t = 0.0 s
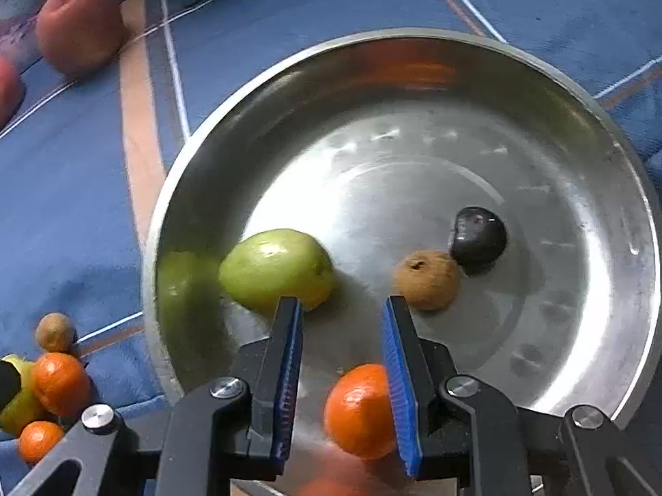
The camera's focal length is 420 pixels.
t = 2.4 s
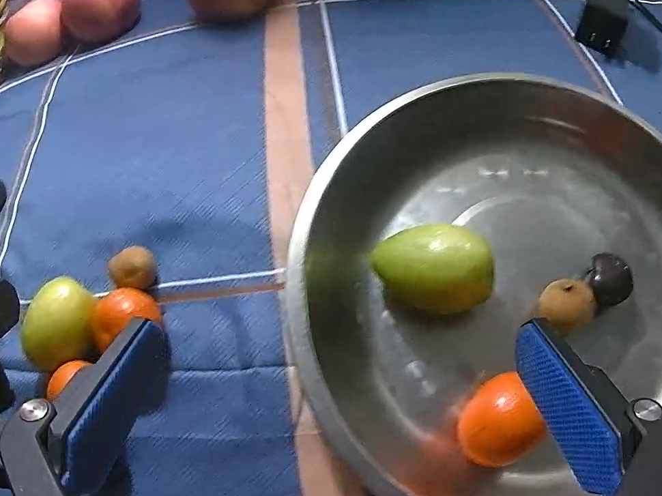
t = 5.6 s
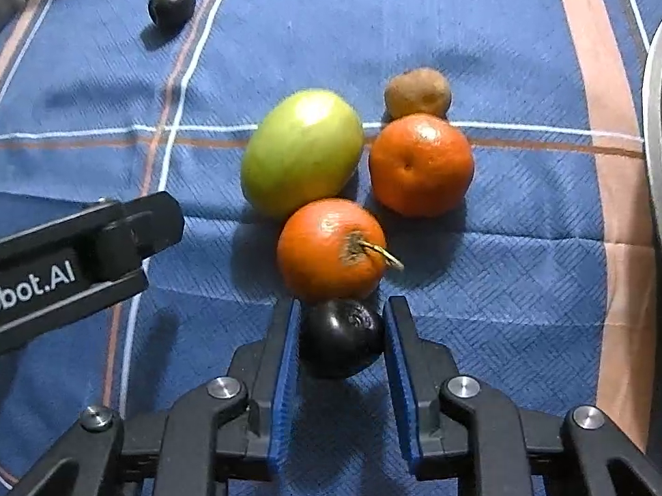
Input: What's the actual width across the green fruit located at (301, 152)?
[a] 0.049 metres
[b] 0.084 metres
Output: [a] 0.049 metres
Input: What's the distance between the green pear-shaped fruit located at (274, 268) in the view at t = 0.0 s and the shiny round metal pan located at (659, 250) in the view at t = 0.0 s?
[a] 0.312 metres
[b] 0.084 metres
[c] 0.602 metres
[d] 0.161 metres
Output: [d] 0.161 metres
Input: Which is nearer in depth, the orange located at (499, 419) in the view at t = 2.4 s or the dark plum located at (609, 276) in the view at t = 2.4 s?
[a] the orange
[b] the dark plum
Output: [a] the orange
